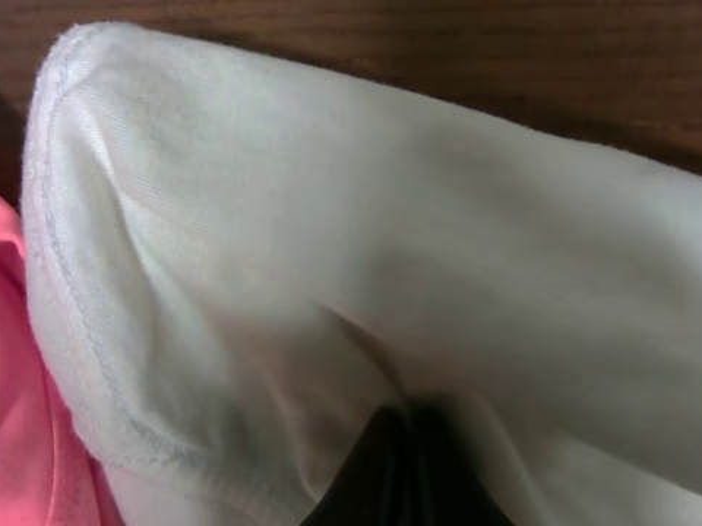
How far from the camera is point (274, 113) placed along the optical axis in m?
0.114

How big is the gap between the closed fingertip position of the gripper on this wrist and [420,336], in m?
0.020

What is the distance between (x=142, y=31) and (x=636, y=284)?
0.130 meters

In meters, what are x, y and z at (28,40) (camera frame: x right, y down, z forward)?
(-0.083, -0.058, 0.131)

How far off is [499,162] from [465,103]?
1.7cm

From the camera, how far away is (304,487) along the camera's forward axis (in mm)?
96

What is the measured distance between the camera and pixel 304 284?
10.5 cm

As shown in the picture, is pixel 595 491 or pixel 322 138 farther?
pixel 322 138

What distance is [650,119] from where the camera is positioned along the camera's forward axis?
0.333ft

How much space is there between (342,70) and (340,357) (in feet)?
0.222

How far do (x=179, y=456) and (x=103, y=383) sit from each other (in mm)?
22

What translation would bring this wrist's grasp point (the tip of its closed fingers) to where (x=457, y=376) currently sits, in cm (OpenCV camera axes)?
(1.4, -1.0, 0.4)

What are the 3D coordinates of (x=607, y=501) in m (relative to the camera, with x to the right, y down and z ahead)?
(0.051, 0.048, 0.089)

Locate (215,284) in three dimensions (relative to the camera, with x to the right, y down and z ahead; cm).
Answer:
(-2.9, 0.5, 10.7)

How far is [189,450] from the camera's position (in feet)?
0.320

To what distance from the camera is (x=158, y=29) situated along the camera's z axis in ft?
0.411

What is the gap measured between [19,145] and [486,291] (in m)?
0.119

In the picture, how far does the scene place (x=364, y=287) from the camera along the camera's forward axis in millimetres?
103

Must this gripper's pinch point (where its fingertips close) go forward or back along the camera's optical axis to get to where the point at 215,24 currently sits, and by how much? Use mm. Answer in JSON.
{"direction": "forward", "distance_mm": 28}

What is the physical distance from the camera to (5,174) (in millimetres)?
125

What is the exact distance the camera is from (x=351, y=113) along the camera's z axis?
4.38 inches

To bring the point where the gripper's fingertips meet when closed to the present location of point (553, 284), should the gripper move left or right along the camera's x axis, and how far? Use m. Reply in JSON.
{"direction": "right", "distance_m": 0.035}

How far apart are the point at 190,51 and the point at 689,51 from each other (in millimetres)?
118
